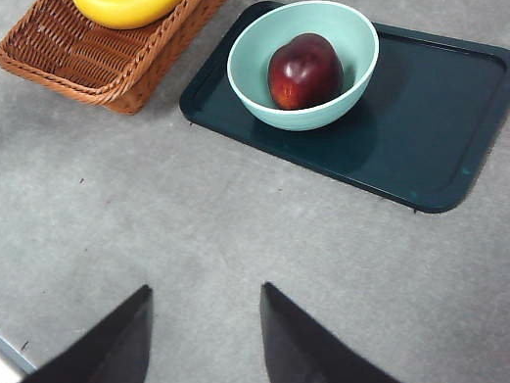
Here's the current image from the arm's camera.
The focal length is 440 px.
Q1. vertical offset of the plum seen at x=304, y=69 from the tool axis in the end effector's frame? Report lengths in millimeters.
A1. Up by 37 millimeters

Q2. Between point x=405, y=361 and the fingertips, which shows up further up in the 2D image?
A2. The fingertips

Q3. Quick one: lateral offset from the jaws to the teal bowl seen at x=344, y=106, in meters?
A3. Right by 0.106 meters

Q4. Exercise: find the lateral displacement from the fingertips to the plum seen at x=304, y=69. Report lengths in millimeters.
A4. Right by 79 millimeters

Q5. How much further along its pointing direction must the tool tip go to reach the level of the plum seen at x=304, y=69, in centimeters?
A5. ~25.7 centimeters

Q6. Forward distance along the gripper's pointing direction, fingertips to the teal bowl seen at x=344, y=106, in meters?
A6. ~0.235 meters

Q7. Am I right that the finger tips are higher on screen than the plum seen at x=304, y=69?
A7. No

